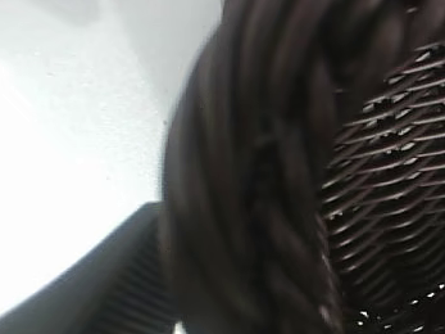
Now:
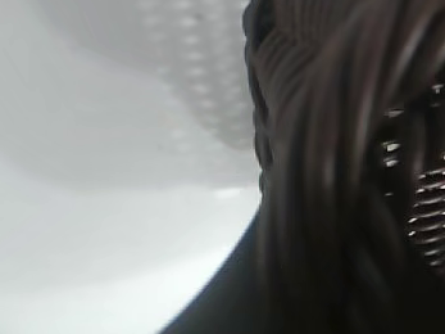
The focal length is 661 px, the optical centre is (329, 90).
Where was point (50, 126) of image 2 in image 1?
[146, 53]
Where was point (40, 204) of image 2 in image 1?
[83, 142]
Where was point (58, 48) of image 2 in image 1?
out of view
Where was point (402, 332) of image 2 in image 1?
on the gripper
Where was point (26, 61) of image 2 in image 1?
out of view
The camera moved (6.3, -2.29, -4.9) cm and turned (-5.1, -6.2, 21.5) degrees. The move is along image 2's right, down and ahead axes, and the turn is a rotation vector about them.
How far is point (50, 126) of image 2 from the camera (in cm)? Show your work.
Match in image 1: (146, 53)
Lens distortion: small
Corrected for the turn = (146, 53) rotated by (5.1, 6.2, -21.5) degrees = (207, 52)
Disparity in x = 207 - 50 = 157 px
Pixels from centre = 207 - 329 = -122 px
Depth = (focal length × move right - pixels from centre × move ahead) / disparity = (661 × 6.3 - (-122) × (-4.9)) / 157 = (4164.3 - 597.8) / 157 = 3566.5 / 157 = 22.7 cm
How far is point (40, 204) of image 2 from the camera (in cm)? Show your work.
Match in image 1: (83, 142)
Lens distortion: small
Corrected for the turn = (83, 142) rotated by (5.1, 6.2, -21.5) degrees = (185, 154)
Disparity in x = 185 - 40 = 145 px
Pixels from centre = 185 - 329 = -144 px
Depth = (focal length × move right - pixels from centre × move ahead) / disparity = (661 × 6.3 - (-144) × (-4.9)) / 145 = (4164.3 - 705.6) / 145 = 3458.7 / 145 = 23.9 cm
